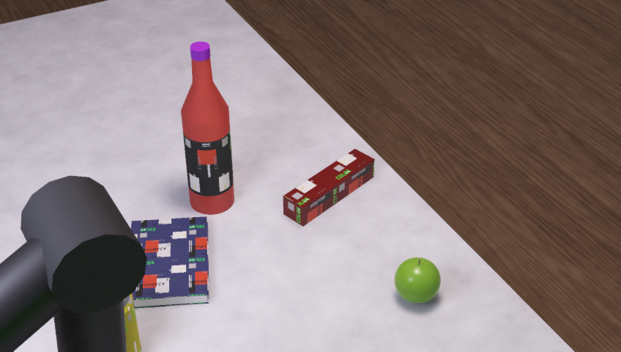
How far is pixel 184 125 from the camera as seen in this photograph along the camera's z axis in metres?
1.44

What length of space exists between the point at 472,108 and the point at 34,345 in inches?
89.22

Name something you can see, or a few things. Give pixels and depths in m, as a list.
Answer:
- box (328, 187): 1.520 m
- bottle (206, 138): 1.432 m

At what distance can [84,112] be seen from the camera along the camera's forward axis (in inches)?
69.61

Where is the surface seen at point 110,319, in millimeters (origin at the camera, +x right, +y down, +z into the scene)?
(-190, 136, 865)

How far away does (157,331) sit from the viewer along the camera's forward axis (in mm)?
1321

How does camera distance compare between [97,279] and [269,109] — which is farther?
[269,109]

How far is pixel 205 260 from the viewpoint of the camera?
4.632ft

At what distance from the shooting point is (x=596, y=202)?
9.395ft

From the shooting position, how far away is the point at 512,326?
4.365 ft

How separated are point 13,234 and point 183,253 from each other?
11.59 inches

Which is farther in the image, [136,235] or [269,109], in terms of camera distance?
[269,109]

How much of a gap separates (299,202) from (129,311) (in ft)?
1.27

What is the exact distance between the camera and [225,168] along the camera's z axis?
148.5 centimetres

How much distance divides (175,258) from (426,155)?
1.76 metres

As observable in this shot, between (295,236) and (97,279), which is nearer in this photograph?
(97,279)

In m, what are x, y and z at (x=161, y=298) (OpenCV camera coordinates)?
(-0.222, 0.183, 1.352)

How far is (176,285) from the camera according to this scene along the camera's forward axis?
4.490ft
